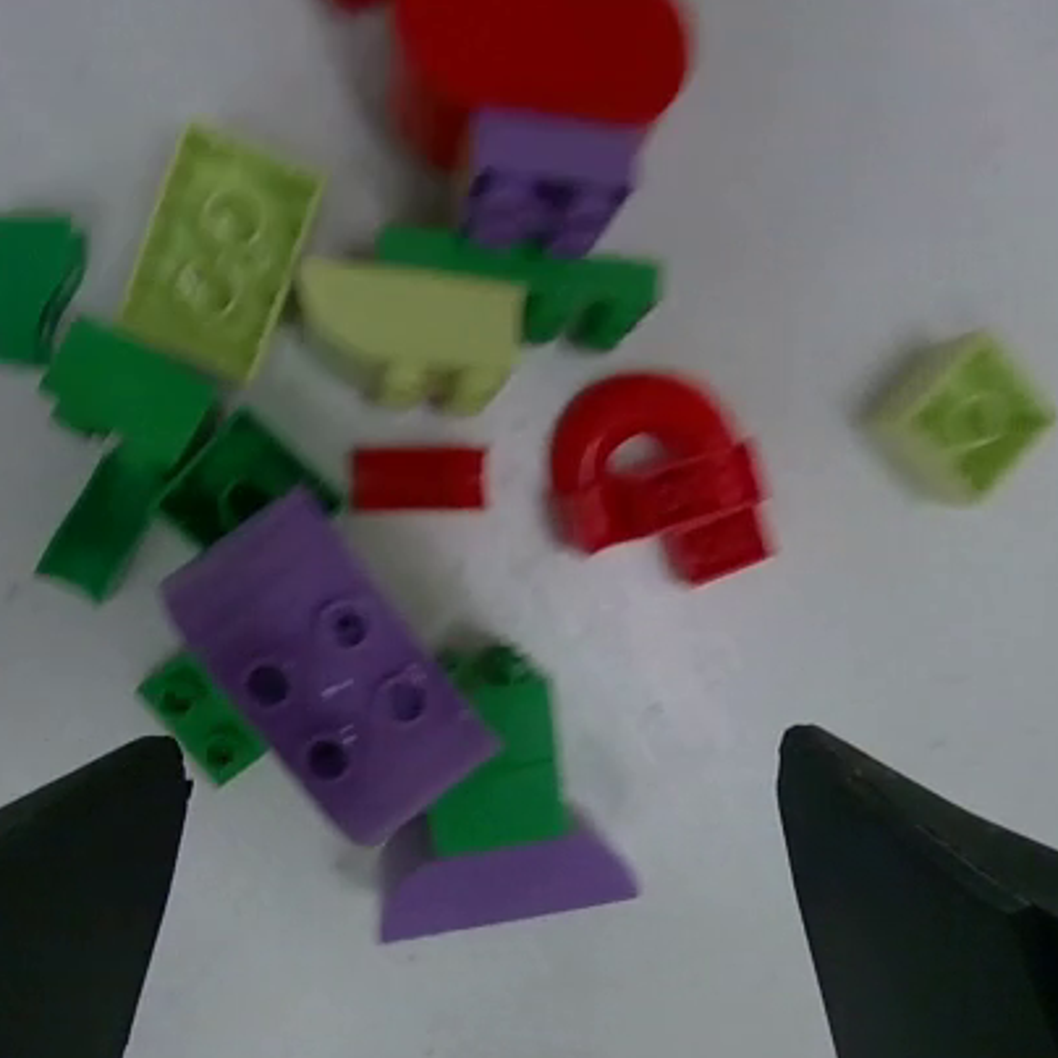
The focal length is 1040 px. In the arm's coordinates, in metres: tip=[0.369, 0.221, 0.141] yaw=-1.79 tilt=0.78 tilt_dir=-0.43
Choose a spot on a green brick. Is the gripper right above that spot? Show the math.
Green brick: pixel (962, 420)
Going straight down, the gripper lands at: (445, 704)
Error right in the image ≈ 0.141 m
Error up in the image ≈ 0.055 m
Image right, in the arm's axes = (cos(yaw), sin(yaw)) = (cos(-1.79), sin(-1.79)) = (-0.217, -0.976)
Image up, in the arm's axes = (-sin(yaw), cos(yaw)) = (0.976, -0.217)
Move = error right × image right + error up × image up = 0.141 × (-0.217, -0.976) + 0.055 × (0.976, -0.217) = (0.023, -0.150) m
New position = tip + move = (0.369, 0.221) + (0.023, -0.150) = (0.392, 0.071) m
Length of the move = √(0.023² + (-0.150)²) = 0.152 m
Lined up (within 0.02 m)? 0.152 ≥ 0.02, so no
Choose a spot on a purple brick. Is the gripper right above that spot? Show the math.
Purple brick: pixel (281, 614)
Going straight down, the gripper lands at: (445, 704)
Error right in the image ≈ -0.028 m
Error up in the image ≈ 0.017 m
Image right, in the arm's axes = (cos(yaw), sin(yaw)) = (cos(-1.79), sin(-1.79)) = (-0.217, -0.976)
Image up, in the arm's axes = (-sin(yaw), cos(yaw)) = (0.976, -0.217)
Move = error right × image right + error up × image up = -0.028 × (-0.217, -0.976) + 0.017 × (0.976, -0.217) = (0.023, 0.024) m
New position = tip + move = (0.369, 0.221) + (0.023, 0.024) = (0.392, 0.245) m
Length of the move = √(0.023² + 0.024²) = 0.033 m
Lined up (within 0.02 m)? 0.033 ≥ 0.02, so no
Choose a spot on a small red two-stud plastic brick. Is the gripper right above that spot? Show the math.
Small red two-stud plastic brick: pixel (425, 477)
Going straight down, the gripper lands at: (445, 704)
Error right in the image ≈ 0.005 m
Error up in the image ≈ 0.042 m
Image right, in the arm's axes = (cos(yaw), sin(yaw)) = (cos(-1.79), sin(-1.79)) = (-0.217, -0.976)
Image up, in the arm's axes = (-sin(yaw), cos(yaw)) = (0.976, -0.217)
Move = error right × image right + error up × image up = 0.005 × (-0.217, -0.976) + 0.042 × (0.976, -0.217) = (0.040, -0.014) m
New position = tip + move = (0.369, 0.221) + (0.040, -0.014) = (0.409, 0.207) m
Length of the move = √(0.040² + (-0.014)²) = 0.042 m
Lined up (within 0.02 m)? 0.042 ≥ 0.02, so no
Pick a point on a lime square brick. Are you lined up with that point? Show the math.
Lime square brick: pixel (234, 210)
Going straight down, the gripper lands at: (445, 704)
Error right in the image ≈ -0.037 m
Error up in the image ≈ 0.100 m
Image right, in the arm's axes = (cos(yaw), sin(yaw)) = (cos(-1.79), sin(-1.79)) = (-0.217, -0.976)
Image up, in the arm's axes = (-sin(yaw), cos(yaw)) = (0.976, -0.217)
Move = error right × image right + error up × image up = -0.037 × (-0.217, -0.976) + 0.100 × (0.976, -0.217) = (0.106, 0.014) m
New position = tip + move = (0.369, 0.221) + (0.106, 0.014) = (0.475, 0.235) m
Length of the move = √(0.106² + 0.014²) = 0.107 m
Lined up (within 0.02 m)? 0.107 ≥ 0.02, so no
